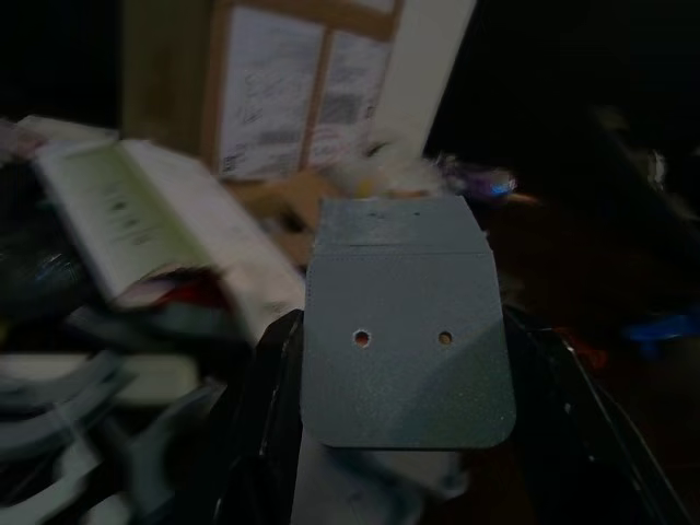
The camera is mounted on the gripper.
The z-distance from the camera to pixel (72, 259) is 22 centimetres.
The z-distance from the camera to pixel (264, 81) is 37 centimetres.
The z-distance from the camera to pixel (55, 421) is 16 centimetres.
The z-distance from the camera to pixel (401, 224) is 12 centimetres.
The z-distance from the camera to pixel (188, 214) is 24 centimetres.
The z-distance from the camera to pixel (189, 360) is 20 centimetres.
